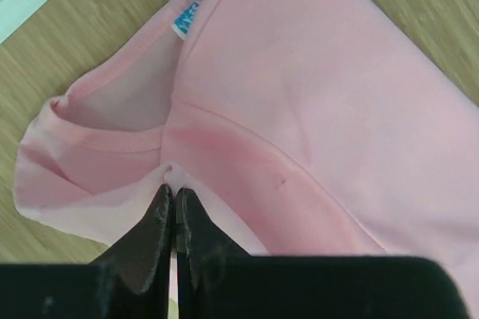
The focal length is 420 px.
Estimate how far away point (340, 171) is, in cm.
27.6
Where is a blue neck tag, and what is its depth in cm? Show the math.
Location: (185, 18)
Edges: (177, 34), (193, 1)
Apparent size = √((193 - 177)² + (34 - 1)²) = 37 px
True size ≈ 2.2 cm
Distance = focal length × true size / apparent size = 420 × 2.2 / 37 = 25.0 cm
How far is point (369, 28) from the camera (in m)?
0.255
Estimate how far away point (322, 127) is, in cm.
27.0
